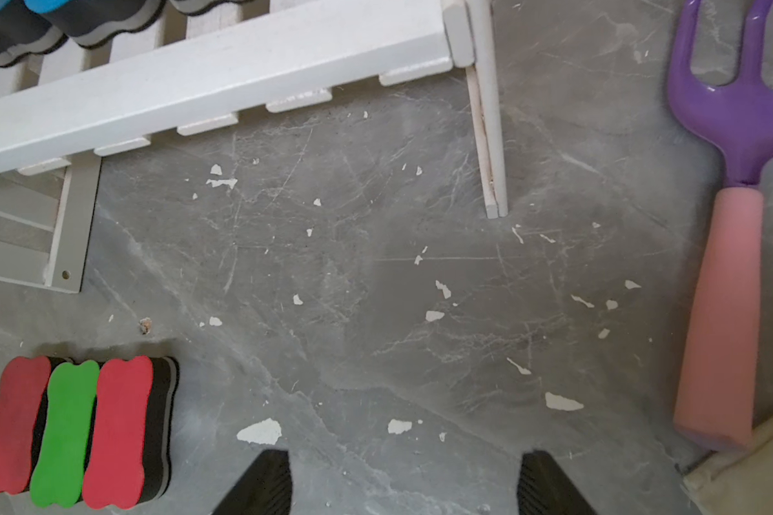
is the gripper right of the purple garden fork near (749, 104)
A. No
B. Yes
A. No
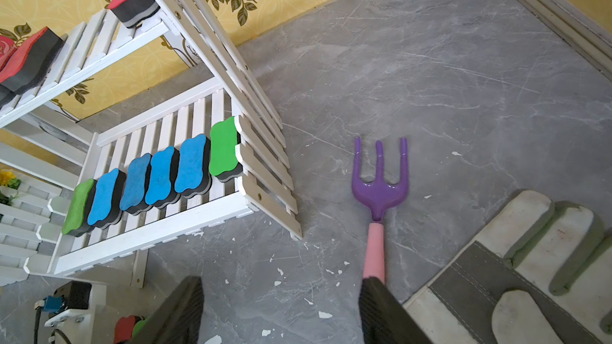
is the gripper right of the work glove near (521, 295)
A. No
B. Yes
A. No
